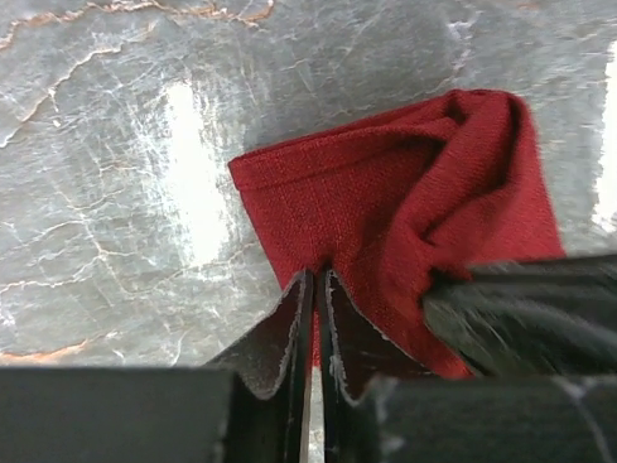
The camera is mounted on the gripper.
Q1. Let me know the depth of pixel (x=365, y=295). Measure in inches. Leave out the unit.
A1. 6.2

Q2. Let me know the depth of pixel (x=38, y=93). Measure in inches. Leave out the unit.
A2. 6.1

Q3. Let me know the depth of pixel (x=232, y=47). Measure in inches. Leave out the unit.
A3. 6.0

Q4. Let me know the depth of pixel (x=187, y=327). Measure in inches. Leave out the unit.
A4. 7.2

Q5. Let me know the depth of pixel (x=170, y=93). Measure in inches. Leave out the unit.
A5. 6.1

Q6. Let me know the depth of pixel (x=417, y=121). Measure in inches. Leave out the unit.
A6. 5.9

